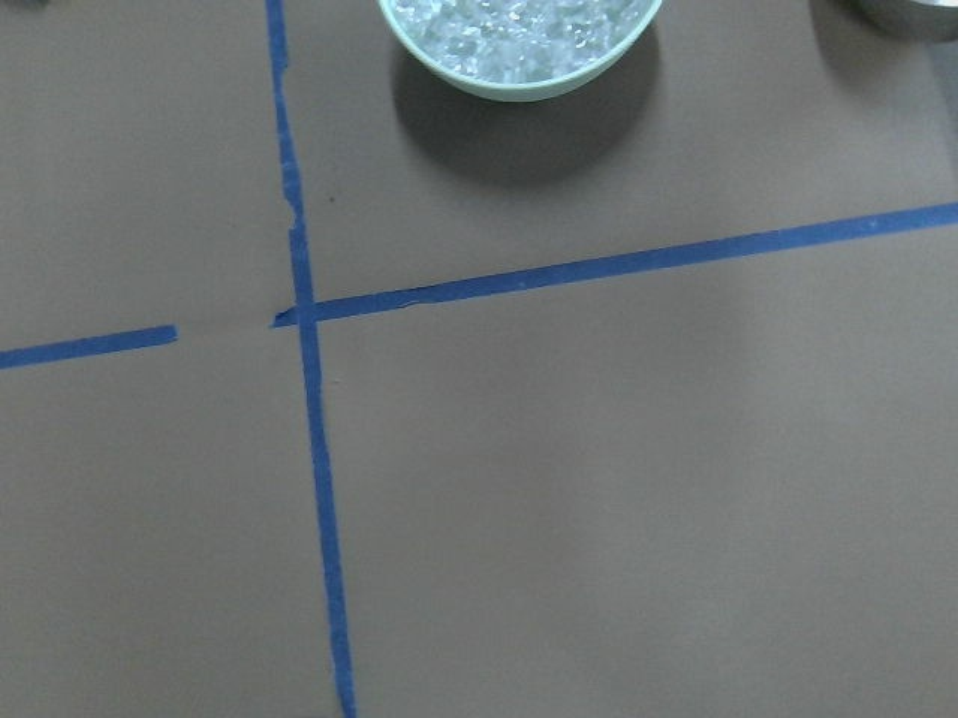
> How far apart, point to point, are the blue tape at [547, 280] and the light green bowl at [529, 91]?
0.090 meters
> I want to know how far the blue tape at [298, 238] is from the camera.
0.366 meters
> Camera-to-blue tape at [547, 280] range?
0.351 meters
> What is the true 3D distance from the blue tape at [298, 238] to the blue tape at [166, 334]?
0.088 meters
